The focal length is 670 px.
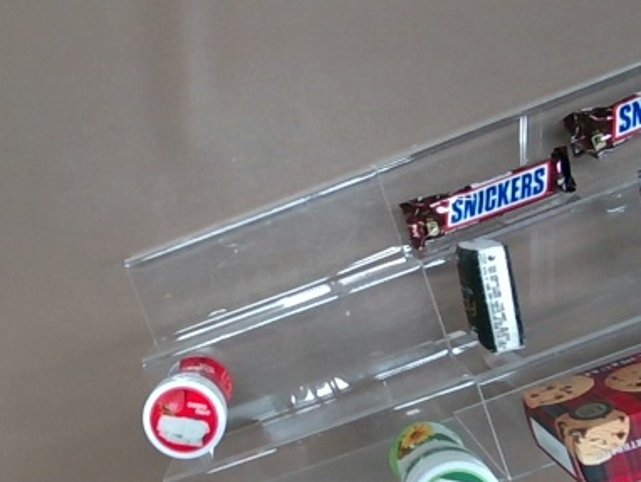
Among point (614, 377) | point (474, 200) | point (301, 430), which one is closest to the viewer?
point (614, 377)

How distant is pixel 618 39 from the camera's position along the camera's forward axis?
58.5cm

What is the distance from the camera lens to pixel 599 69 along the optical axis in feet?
1.92

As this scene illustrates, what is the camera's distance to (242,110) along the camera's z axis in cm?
57.4

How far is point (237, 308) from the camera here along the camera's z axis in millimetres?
576

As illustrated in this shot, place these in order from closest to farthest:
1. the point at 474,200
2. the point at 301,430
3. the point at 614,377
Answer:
the point at 614,377 → the point at 474,200 → the point at 301,430

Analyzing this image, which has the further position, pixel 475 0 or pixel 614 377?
pixel 475 0

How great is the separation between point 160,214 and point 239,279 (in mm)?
89

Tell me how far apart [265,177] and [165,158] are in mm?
88

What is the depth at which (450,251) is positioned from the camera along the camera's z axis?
539 mm

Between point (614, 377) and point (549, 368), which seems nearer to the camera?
point (614, 377)

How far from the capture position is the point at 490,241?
0.47 m

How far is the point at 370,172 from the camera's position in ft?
1.89

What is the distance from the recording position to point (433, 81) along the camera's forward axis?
22.79 inches

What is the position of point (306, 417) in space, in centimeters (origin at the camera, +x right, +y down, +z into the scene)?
(-1.2, 15.5, 57.8)

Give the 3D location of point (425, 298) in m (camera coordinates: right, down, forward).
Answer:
(0.091, 0.050, 0.590)

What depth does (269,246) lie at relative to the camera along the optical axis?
1.887ft

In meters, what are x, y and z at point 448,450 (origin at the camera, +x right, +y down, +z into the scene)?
(0.070, 0.115, 0.362)

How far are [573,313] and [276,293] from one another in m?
0.26

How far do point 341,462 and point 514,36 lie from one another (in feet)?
1.26

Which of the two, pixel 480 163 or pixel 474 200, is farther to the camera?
pixel 480 163

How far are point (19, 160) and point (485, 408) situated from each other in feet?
1.42

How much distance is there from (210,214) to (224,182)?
0.03m
